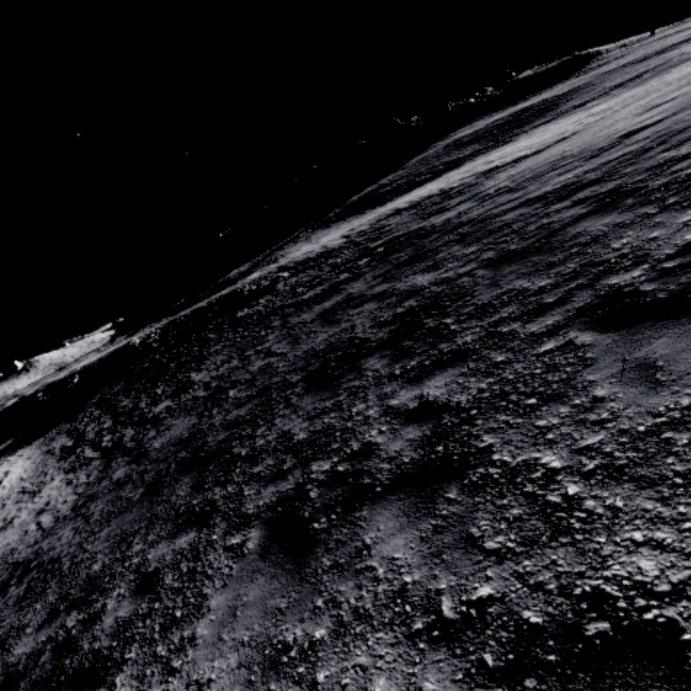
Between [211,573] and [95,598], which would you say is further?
[95,598]

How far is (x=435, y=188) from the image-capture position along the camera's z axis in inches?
1134

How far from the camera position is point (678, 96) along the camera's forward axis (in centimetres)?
1234

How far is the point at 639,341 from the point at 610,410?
2.90 feet

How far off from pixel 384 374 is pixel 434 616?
14.2 ft

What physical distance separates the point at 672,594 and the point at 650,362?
196 cm

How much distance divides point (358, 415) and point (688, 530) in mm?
4354

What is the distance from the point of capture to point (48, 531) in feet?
40.2

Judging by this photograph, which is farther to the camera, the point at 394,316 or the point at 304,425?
the point at 394,316

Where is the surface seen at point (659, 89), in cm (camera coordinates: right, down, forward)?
(1318, -1077, 1846)

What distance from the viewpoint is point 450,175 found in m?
33.8

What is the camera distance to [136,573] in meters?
6.74

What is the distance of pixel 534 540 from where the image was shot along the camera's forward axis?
121 inches

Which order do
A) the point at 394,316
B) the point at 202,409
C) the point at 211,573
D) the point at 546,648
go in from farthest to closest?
the point at 202,409
the point at 394,316
the point at 211,573
the point at 546,648

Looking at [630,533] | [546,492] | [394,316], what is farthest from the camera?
[394,316]

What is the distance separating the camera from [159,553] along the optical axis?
6.83 meters

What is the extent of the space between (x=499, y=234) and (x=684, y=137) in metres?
3.66

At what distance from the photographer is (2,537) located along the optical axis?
1377 centimetres

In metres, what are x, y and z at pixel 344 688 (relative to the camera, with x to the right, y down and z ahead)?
(-0.01, 2.07, 3.06)

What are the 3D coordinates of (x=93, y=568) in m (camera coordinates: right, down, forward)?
(-4.14, 3.60, 8.08)

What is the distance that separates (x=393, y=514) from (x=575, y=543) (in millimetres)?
1672

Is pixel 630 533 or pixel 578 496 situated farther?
pixel 578 496

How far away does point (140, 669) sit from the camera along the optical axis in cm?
468
